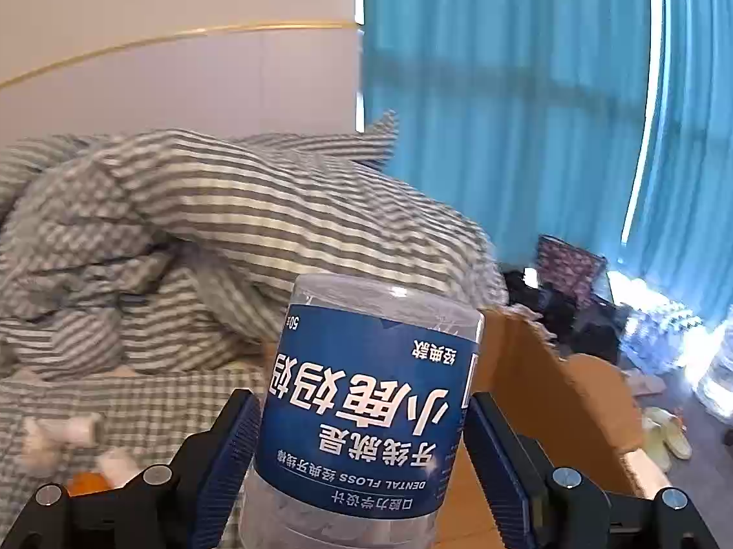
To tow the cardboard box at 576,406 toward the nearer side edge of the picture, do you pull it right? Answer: yes
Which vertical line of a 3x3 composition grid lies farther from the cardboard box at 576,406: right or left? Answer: left
